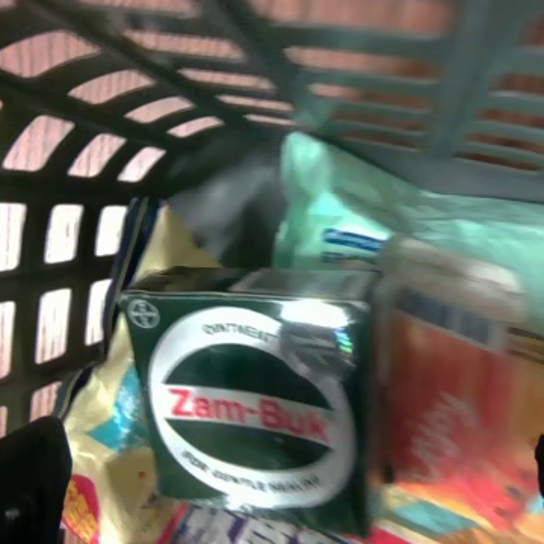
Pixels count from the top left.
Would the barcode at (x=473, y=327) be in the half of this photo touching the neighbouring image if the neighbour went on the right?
yes
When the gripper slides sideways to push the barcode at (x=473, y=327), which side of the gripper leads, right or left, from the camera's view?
right
